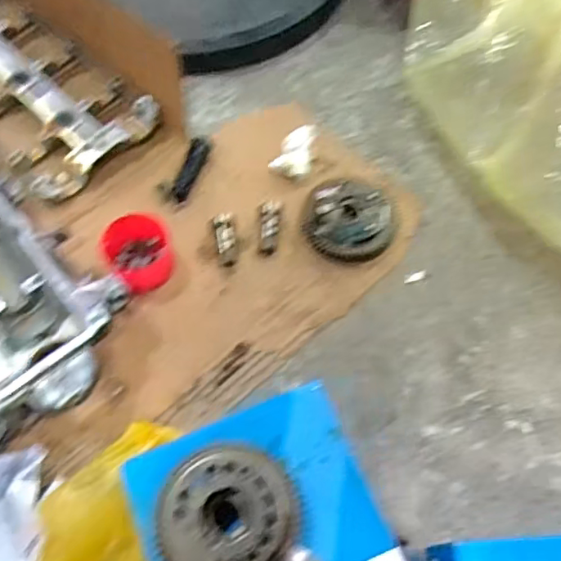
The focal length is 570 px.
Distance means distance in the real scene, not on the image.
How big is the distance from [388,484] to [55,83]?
0.57 metres

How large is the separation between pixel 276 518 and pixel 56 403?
0.694 ft

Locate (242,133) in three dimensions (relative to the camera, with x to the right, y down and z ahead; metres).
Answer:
(-0.044, -0.170, 0.656)

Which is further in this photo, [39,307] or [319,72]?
[319,72]

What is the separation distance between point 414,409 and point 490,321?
122 mm

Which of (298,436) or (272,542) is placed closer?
(272,542)

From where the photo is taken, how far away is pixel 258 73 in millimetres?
710

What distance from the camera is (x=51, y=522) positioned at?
44.2 centimetres

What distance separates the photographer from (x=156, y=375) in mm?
540

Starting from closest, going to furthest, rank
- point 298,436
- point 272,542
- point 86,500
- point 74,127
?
point 272,542, point 298,436, point 86,500, point 74,127

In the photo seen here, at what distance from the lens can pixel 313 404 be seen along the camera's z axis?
415 mm

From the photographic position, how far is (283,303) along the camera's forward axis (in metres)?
0.56

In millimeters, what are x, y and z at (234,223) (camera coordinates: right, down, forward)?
(-48, -60, 595)

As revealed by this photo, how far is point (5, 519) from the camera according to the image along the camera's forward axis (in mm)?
462

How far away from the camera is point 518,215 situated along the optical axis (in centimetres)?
52.4

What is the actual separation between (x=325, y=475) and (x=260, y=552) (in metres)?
0.07

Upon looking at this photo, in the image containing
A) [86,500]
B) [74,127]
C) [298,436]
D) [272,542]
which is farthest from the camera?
[74,127]

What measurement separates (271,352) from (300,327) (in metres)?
0.04

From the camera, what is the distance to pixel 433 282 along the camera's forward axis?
57.8 cm

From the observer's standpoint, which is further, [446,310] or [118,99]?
[118,99]

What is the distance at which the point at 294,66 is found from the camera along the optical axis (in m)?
0.71

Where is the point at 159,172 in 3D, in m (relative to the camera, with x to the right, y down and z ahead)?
(-0.136, -0.120, 0.634)

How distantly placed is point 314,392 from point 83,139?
1.349ft
